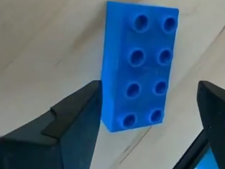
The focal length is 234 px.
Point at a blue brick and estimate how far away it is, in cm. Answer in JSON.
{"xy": [139, 66], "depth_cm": 10.9}
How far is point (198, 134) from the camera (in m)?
0.17
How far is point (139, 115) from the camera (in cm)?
11.5
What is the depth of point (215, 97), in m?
0.09
